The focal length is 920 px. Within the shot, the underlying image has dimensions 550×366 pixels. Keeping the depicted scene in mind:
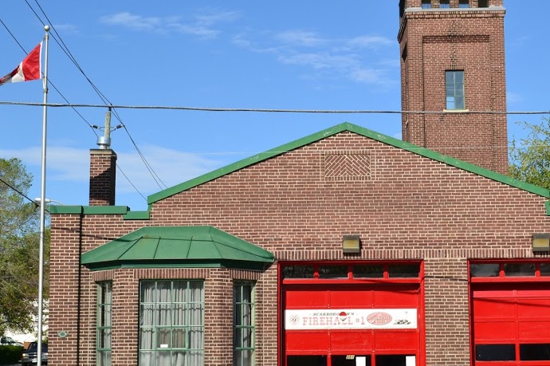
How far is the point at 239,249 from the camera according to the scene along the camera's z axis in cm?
2060

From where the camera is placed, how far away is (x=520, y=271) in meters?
21.1

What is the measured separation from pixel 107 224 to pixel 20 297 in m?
46.8

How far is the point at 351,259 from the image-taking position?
826 inches

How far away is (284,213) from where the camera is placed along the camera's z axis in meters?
21.1

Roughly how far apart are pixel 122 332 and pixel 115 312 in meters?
0.46

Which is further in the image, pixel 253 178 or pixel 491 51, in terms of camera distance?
pixel 491 51

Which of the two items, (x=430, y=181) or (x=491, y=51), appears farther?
(x=491, y=51)

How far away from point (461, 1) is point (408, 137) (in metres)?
6.34

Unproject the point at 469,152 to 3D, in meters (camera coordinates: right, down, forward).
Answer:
(7.90, -1.23, 37.39)

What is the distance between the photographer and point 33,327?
80.7 metres

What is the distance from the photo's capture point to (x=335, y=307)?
21150 mm

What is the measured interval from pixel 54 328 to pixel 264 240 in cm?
504

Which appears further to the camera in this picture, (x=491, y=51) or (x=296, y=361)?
(x=491, y=51)

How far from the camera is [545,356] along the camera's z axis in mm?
20992

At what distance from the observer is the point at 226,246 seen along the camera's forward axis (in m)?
20.5

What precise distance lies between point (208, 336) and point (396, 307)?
438cm

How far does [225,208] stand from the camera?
21.2 meters

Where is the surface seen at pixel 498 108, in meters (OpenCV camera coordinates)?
(9.40, -3.12, 38.54)

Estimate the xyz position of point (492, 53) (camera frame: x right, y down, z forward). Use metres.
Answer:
(9.18, -5.49, 38.72)

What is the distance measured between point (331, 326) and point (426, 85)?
64.7 feet
